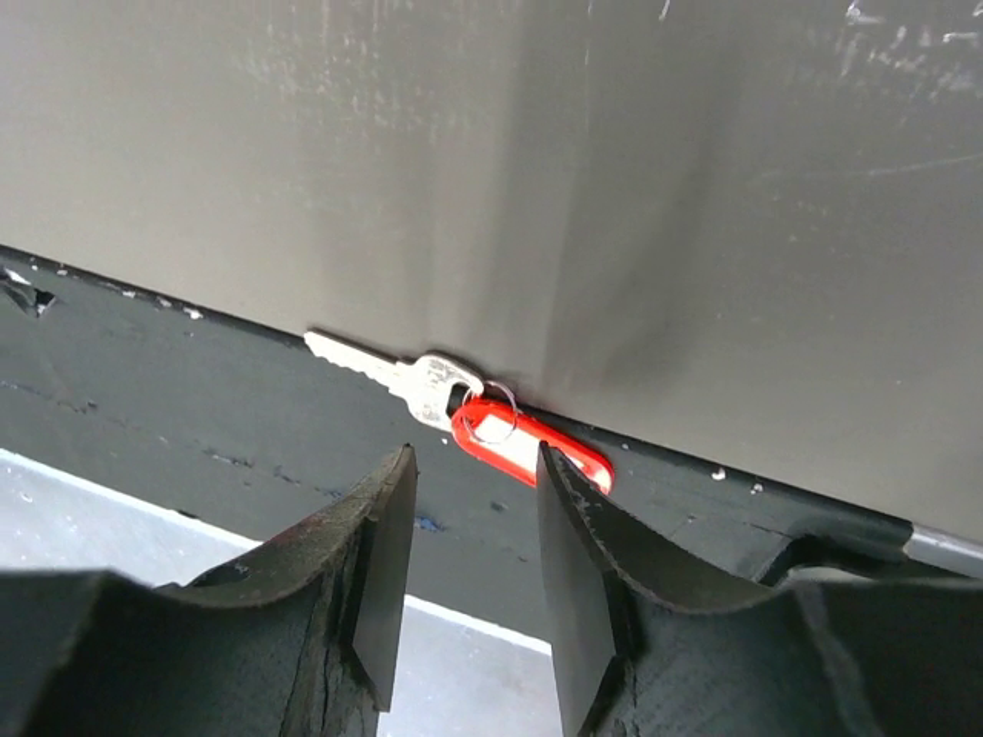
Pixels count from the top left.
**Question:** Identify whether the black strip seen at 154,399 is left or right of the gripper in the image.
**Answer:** left

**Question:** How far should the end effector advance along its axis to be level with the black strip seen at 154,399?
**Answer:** approximately 47 mm

